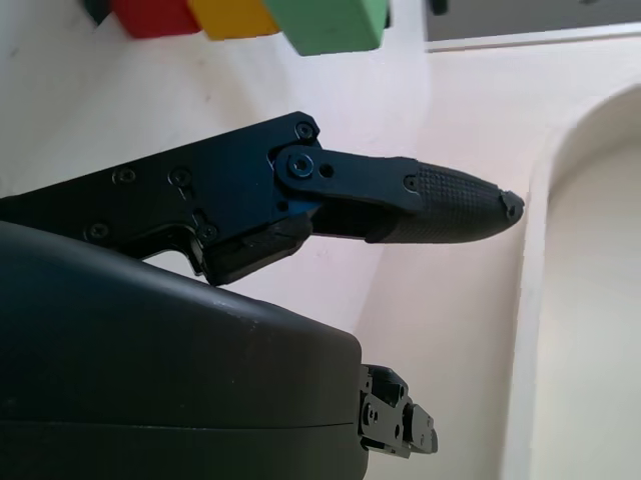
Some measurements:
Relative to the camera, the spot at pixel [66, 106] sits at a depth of 20 cm.
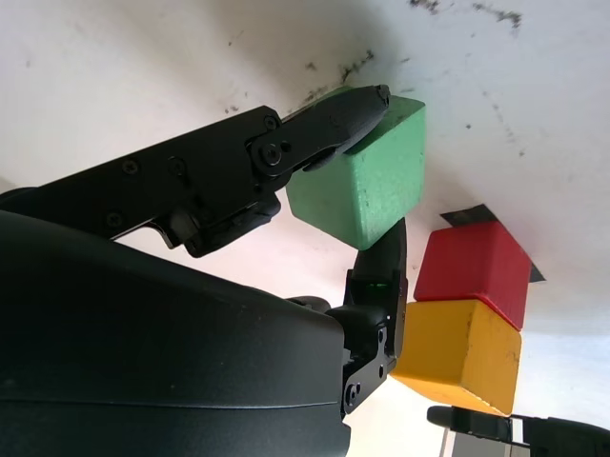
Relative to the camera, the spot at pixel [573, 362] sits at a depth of 33 cm.
